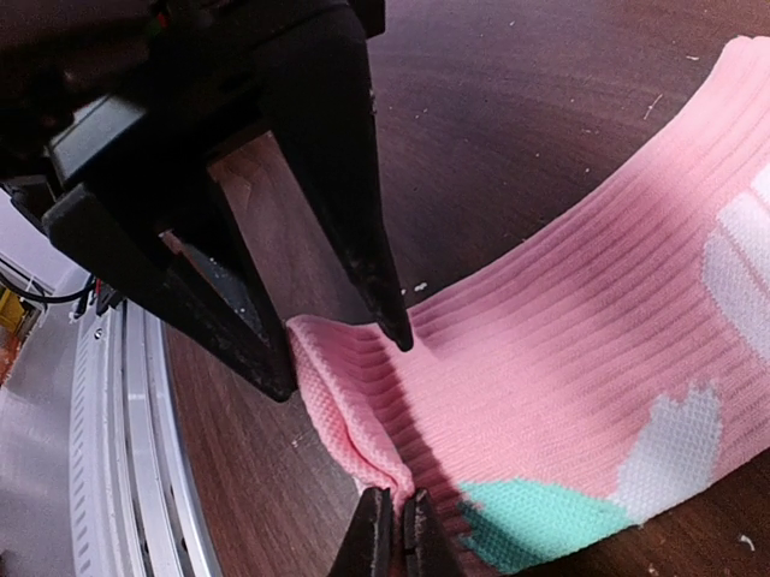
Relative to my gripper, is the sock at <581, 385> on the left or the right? Right.
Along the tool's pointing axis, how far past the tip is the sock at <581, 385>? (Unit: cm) About 1.0 cm.
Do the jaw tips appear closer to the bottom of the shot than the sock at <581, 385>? Yes.
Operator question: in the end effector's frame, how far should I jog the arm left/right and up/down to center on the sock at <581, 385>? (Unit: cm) 4.5 cm to the right and 2.9 cm up.
